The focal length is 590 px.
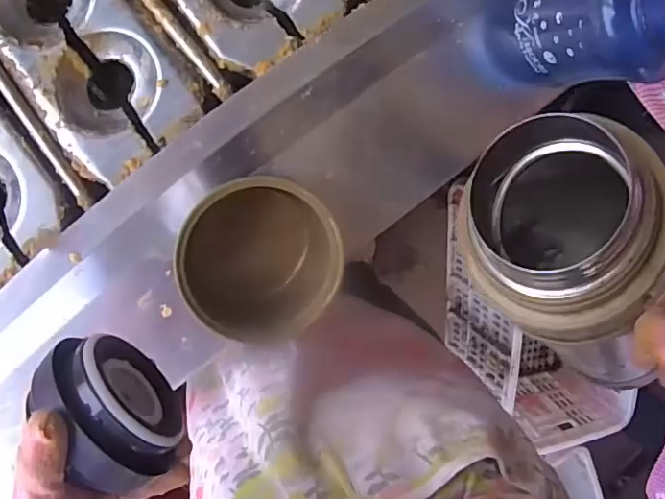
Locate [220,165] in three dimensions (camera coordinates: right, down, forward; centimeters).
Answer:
(-8.5, -6.5, 44.5)

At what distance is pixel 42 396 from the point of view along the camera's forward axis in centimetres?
26.3

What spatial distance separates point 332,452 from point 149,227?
0.23 m

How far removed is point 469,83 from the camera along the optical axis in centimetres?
48.8

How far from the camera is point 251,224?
459 millimetres

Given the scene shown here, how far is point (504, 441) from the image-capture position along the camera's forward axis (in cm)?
38.7

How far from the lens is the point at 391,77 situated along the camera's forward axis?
0.46m

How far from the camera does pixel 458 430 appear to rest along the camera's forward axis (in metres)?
0.37

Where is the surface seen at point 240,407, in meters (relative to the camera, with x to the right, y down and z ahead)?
(-0.076, 0.131, 0.476)

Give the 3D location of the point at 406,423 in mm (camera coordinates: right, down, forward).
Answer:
(51, 118, 389)

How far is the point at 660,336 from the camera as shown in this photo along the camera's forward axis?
0.23 metres

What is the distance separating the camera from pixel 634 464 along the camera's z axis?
1516mm

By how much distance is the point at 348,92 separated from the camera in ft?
1.49
